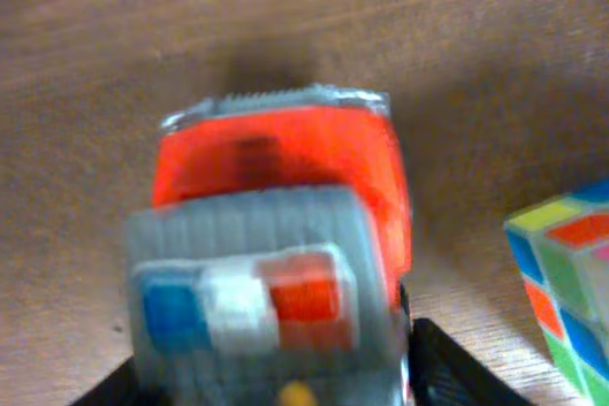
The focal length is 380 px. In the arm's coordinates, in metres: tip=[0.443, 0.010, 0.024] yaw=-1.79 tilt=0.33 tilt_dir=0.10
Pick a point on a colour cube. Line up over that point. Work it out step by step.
Colour cube: pixel (591, 237)
Where the gripper would land: (313, 290)
Error right in the image ≈ 0.066 m
Error up in the image ≈ 0.028 m
Image right, in the arm's axes = (cos(yaw), sin(yaw)) = (cos(-1.79), sin(-1.79)) = (-0.217, -0.976)
Image up, in the arm's axes = (-sin(yaw), cos(yaw)) = (0.976, -0.217)
Move = error right · image right + error up · image up = 0.066 · (-0.217, -0.976) + 0.028 · (0.976, -0.217) = (0.013, -0.070) m
Goal = tip + move = (0.443, 0.010) + (0.013, -0.070) = (0.456, -0.060) m
Length of the move = √(0.013² + (-0.070)²) = 0.071 m
Lined up to begin with (within 0.02 m)? 0.071 ≥ 0.02, so no
